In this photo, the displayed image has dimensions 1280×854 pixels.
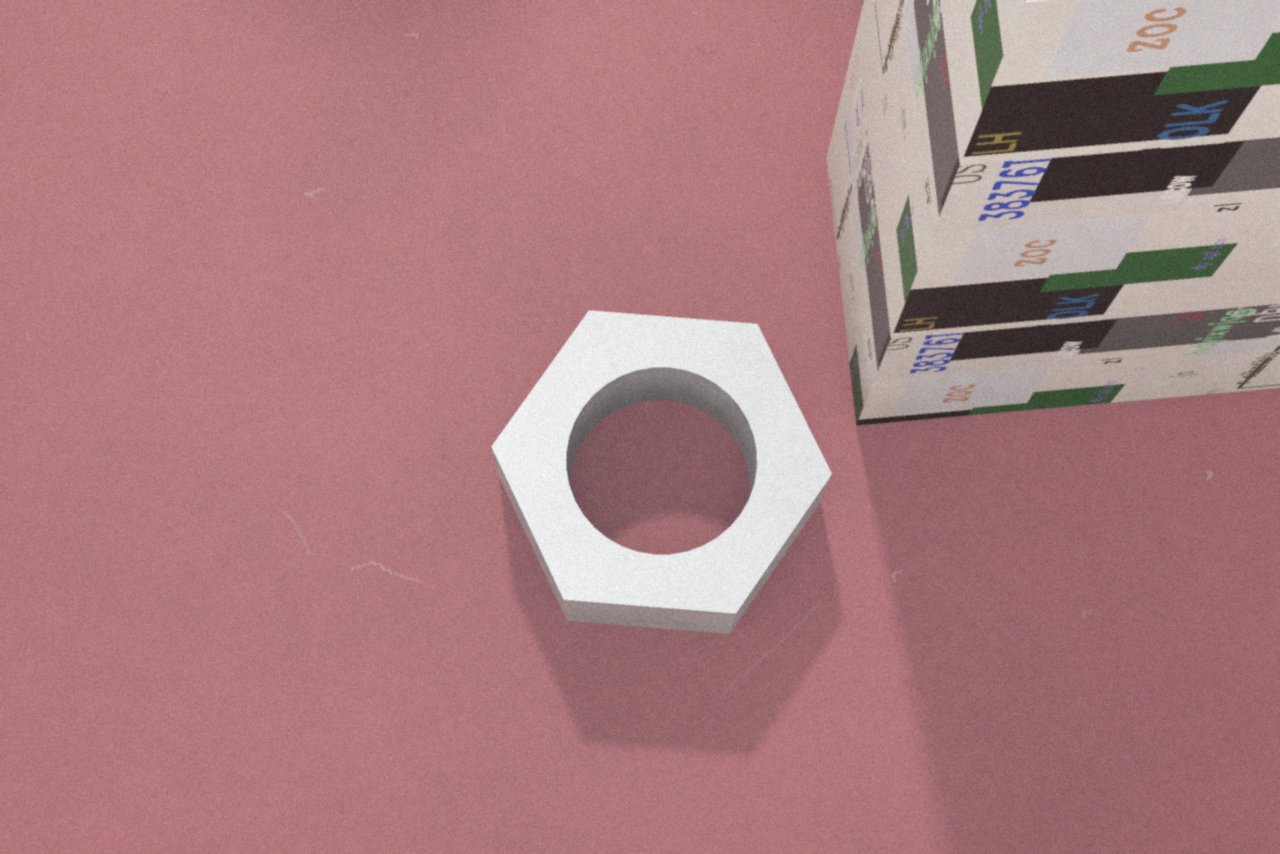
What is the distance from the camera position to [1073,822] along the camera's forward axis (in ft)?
1.236

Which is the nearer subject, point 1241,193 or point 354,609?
point 1241,193

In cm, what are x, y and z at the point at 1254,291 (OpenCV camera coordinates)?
(7.2, -1.6, 33.0)

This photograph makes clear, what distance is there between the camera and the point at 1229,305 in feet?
1.103

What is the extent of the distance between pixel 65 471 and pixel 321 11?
75mm

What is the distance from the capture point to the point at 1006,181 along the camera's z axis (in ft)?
0.902

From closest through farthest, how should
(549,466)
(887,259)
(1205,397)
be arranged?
1. (887,259)
2. (549,466)
3. (1205,397)

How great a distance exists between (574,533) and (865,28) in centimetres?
7.6

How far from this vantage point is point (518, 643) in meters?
0.381

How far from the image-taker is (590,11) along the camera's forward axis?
1.312 ft

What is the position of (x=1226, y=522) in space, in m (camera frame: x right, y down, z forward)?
(0.080, 0.013, 0.385)

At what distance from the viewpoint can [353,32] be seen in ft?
1.309

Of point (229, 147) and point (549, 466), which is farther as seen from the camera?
point (229, 147)

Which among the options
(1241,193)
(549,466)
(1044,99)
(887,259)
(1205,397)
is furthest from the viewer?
(1205,397)

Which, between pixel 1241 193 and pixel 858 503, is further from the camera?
pixel 858 503

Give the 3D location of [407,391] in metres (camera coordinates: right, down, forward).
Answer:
(-0.032, -0.005, 0.388)

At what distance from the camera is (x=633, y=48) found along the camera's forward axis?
399 millimetres

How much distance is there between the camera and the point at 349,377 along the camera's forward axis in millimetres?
389

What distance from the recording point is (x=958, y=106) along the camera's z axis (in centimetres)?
26.5

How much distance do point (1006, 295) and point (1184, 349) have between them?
1.84 inches

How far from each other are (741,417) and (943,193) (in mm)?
94

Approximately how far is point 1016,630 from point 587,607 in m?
0.060

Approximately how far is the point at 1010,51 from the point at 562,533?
0.141 meters
